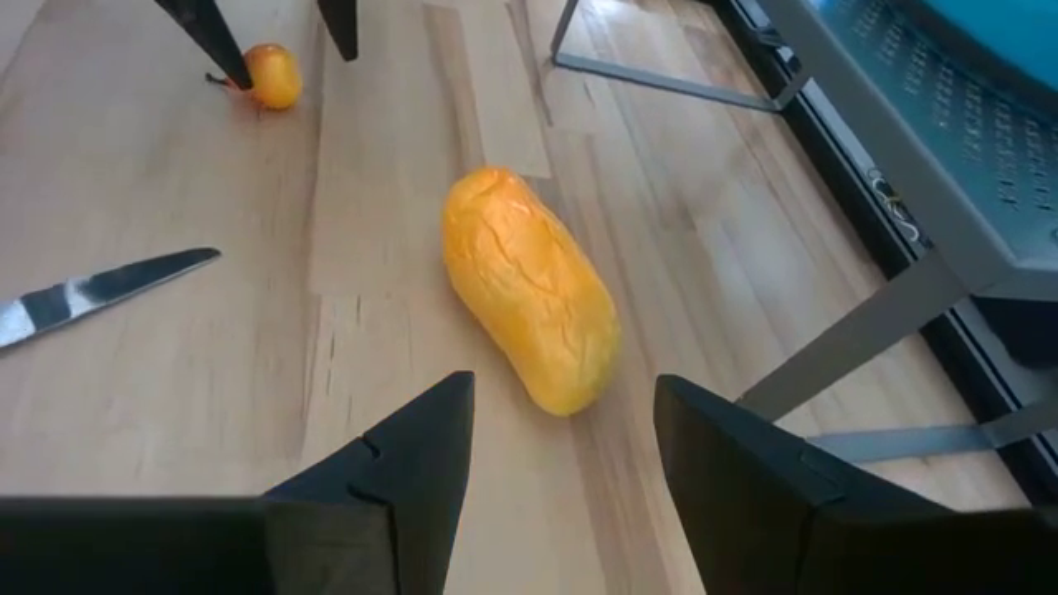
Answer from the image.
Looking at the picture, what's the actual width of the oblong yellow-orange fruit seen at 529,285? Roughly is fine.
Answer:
Probably around 5 cm.
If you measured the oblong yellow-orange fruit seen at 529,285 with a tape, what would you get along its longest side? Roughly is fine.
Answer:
Around 11 cm, longest side.
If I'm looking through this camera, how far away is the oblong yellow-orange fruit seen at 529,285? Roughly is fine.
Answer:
Depth: 22 cm.
